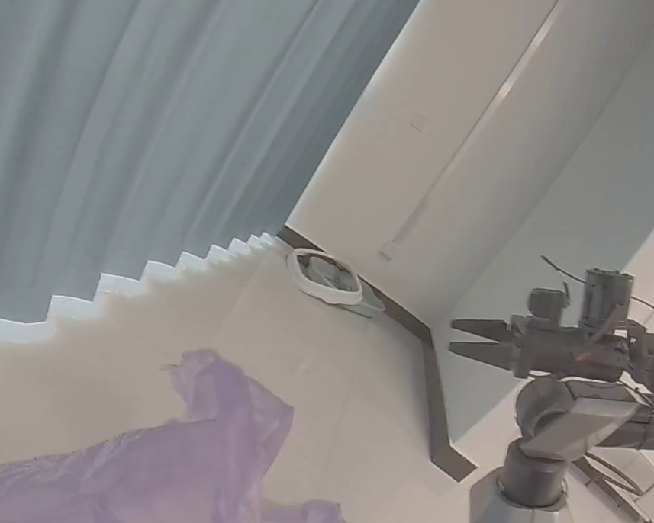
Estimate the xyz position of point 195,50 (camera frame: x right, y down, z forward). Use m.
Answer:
(-0.246, -0.440, 0.753)

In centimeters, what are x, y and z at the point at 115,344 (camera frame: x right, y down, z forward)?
(-50.8, 18.7, 85.3)

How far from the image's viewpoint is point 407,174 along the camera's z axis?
7.244ft

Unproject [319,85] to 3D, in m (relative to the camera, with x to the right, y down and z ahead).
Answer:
(-0.013, -0.688, 1.542)

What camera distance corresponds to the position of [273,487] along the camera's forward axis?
0.767m

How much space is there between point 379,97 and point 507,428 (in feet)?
5.708

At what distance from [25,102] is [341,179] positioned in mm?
1849

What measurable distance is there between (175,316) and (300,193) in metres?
1.345

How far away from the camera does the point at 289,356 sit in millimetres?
1285

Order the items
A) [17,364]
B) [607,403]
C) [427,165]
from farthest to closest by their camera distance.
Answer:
[427,165]
[17,364]
[607,403]

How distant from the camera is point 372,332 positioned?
1939 millimetres

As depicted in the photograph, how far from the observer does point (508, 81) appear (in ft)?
6.650

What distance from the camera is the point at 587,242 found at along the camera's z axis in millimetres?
1403

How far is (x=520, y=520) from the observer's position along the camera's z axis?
1.306ft

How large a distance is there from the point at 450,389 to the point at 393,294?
0.884 metres

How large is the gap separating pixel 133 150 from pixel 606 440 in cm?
94.3

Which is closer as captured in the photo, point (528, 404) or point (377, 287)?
point (528, 404)

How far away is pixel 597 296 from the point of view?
414 millimetres

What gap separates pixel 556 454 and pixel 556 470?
0.024 m

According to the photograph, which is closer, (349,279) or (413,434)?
(413,434)

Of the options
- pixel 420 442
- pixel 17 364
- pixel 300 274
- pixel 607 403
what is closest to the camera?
pixel 607 403

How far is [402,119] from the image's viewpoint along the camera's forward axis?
7.085 feet

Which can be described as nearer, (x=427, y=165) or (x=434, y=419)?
(x=434, y=419)
